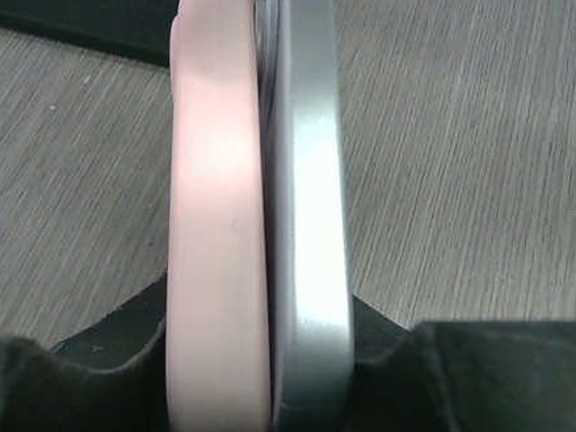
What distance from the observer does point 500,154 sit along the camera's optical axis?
245 mm

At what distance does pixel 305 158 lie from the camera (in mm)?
73

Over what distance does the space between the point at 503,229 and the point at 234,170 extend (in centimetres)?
18.9

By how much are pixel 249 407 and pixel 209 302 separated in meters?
0.014

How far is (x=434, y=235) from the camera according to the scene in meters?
0.227

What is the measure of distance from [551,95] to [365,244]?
128mm

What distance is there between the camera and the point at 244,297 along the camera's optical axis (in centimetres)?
7.0

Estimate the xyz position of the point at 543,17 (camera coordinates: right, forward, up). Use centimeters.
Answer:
(13.8, 27.8, 10.7)

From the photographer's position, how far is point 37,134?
9.03 inches

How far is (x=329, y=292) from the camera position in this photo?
0.226 feet

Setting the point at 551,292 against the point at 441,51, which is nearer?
the point at 551,292

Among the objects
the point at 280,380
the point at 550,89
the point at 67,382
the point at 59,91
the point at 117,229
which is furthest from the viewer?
the point at 550,89

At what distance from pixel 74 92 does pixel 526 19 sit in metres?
0.239

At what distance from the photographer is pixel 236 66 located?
79 mm

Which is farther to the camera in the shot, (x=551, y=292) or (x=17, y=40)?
(x=17, y=40)

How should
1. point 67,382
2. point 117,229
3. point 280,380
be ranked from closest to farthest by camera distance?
point 67,382
point 280,380
point 117,229

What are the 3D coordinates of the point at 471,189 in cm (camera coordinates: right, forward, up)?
(8.3, 23.7, 1.2)

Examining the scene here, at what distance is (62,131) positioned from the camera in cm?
23.1

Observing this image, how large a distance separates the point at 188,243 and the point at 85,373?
0.099 feet

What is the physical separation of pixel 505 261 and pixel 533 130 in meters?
0.070

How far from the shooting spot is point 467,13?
0.905ft

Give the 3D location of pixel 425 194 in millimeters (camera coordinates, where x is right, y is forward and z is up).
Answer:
(61, 234, 10)
